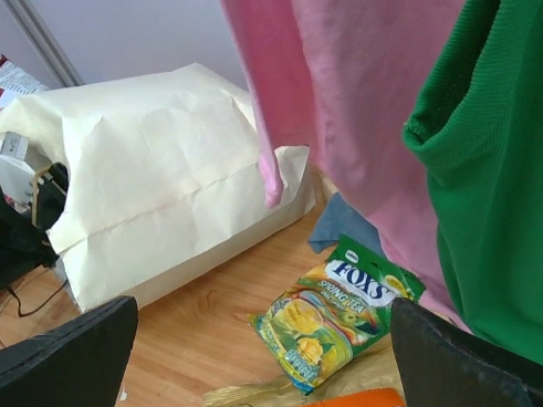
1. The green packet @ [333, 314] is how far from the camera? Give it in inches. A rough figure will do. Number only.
17
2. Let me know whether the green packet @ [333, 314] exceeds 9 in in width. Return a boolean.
False
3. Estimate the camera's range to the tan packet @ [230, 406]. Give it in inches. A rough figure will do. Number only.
16
